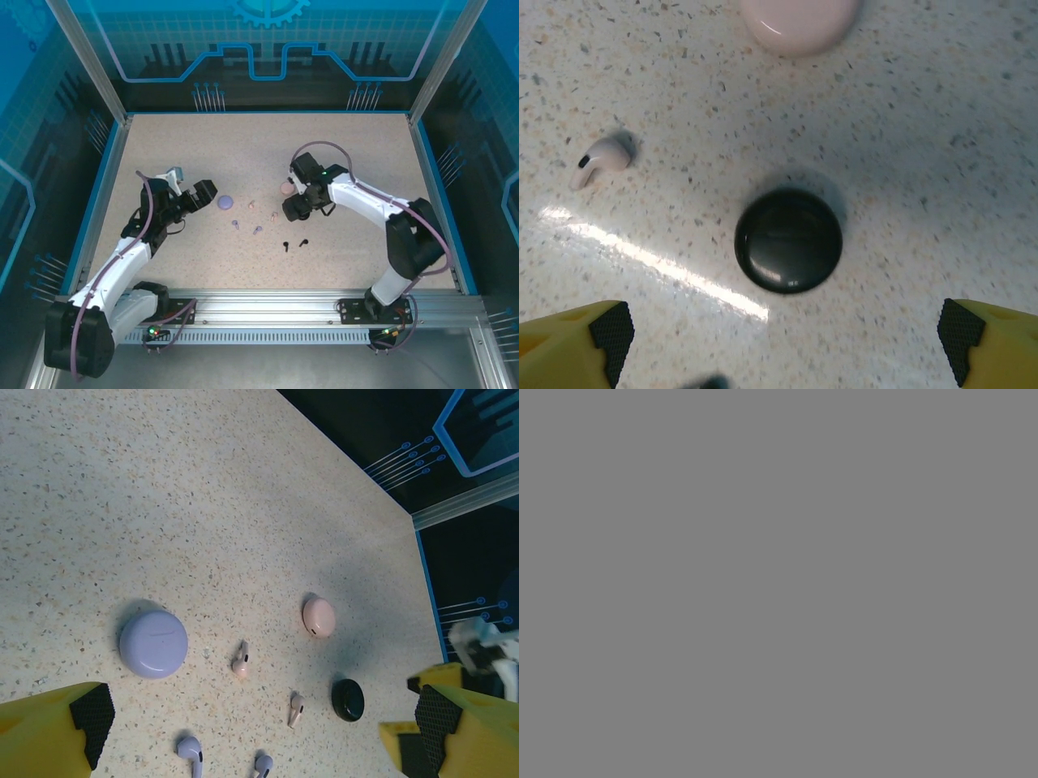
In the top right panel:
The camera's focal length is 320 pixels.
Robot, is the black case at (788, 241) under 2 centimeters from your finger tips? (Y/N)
N
